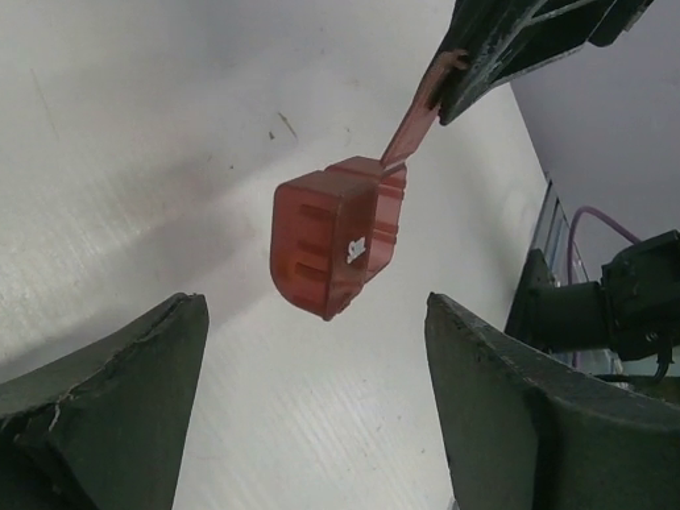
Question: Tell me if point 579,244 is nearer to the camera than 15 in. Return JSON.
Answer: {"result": false}

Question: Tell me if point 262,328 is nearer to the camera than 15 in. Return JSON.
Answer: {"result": true}

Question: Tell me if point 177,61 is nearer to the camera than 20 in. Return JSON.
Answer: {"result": true}

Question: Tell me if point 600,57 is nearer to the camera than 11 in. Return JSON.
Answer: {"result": false}

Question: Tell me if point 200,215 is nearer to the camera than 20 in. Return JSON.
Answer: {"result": true}

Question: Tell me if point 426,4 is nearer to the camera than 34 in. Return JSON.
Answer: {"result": true}

